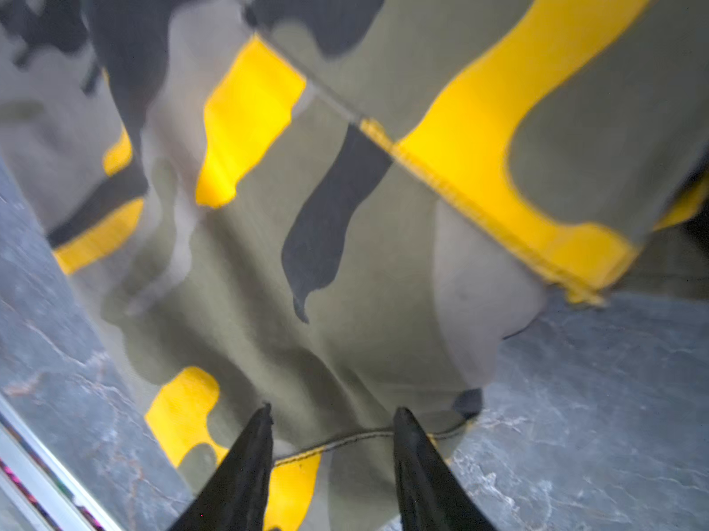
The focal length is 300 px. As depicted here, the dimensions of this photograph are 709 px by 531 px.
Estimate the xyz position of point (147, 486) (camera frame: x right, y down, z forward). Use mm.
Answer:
(-140, 140, 194)

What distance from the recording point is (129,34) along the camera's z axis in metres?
0.135

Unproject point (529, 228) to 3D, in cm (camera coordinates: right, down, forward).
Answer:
(6.9, -1.4, 12.5)

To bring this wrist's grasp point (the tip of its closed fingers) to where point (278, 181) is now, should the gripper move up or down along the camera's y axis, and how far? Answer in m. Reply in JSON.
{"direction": "up", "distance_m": 0.084}

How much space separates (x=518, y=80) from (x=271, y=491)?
8.41 inches

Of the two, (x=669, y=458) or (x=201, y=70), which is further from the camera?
(x=669, y=458)

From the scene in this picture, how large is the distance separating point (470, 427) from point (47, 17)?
312mm

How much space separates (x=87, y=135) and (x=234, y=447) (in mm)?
179

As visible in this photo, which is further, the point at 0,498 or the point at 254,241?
the point at 0,498

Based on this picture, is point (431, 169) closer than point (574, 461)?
Yes

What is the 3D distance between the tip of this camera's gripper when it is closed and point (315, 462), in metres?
0.081

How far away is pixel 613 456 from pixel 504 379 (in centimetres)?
5.7

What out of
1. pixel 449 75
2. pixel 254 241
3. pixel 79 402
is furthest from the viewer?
pixel 79 402

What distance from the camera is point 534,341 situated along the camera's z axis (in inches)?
6.11

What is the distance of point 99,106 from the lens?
0.147m

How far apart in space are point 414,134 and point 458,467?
158mm

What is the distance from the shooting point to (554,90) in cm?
11.5

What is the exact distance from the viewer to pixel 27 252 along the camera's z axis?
7.78 inches

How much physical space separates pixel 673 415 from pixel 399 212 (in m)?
0.153

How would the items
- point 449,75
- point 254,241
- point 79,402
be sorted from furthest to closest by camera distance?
point 79,402, point 254,241, point 449,75

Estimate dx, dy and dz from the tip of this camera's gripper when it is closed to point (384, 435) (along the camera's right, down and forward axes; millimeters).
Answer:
(23, 33, 60)

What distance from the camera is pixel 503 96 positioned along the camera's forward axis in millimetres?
116

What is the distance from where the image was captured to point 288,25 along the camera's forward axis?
0.123m

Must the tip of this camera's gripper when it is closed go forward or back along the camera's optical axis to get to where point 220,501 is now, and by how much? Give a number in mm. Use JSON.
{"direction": "back", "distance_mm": 37}

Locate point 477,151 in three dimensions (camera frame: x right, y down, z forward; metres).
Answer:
(0.048, -0.042, 0.120)

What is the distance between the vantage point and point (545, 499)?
160 millimetres

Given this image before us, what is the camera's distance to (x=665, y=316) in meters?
0.147
